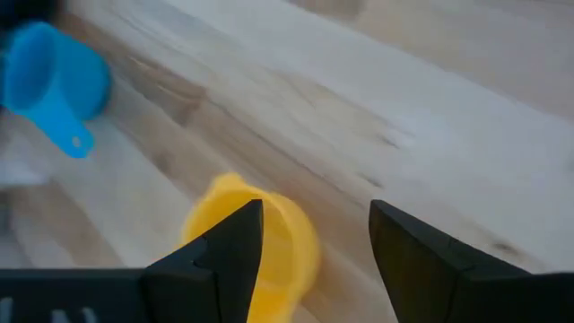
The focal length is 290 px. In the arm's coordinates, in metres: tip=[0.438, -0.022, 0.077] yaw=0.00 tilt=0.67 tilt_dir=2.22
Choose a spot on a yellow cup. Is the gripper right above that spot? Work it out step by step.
Yellow cup: at (280, 281)
Where the gripper would land: (362, 211)
Gap right in the image ≈ -0.055 m
Gap up in the image ≈ -0.046 m
Image right, in the arm's axes = (cos(yaw), sin(yaw)) = (cos(0.00), sin(0.00)) = (1.000, 0.000)
Image up, in the arm's axes = (-sin(yaw), cos(yaw)) = (0.000, 1.000)
Move = gap right × image right + gap up × image up = -0.055 × (1.000, 0.000) + (-0.046) × (0.000, 1.000) = (-0.055, -0.046) m
Target = tip + move = (0.438, -0.022) + (-0.055, -0.046) = (0.383, -0.068) m
Length of the move = √((-0.055)² + (-0.046)²) = 0.072 m
Lined up (within 0.02 m)? 0.072 ≥ 0.02, so no
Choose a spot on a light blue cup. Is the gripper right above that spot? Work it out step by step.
Light blue cup: at (56, 72)
Where the gripper would land: (362, 211)
Gap right in the image ≈ -0.250 m
Gap up in the image ≈ 0.120 m
Image right, in the arm's axes = (cos(yaw), sin(yaw)) = (cos(0.00), sin(0.00)) = (1.000, 0.000)
Image up, in the arm's axes = (-sin(yaw), cos(yaw)) = (0.000, 1.000)
Move = gap right × image right + gap up × image up = -0.250 × (1.000, 0.000) + 0.120 × (0.000, 1.000) = (-0.250, 0.120) m
Target = tip + move = (0.438, -0.022) + (-0.250, 0.120) = (0.188, 0.098) m
Length of the move = √((-0.250)² + 0.120²) = 0.277 m
Lined up (within 0.02 m)? 0.277 ≥ 0.02, so no
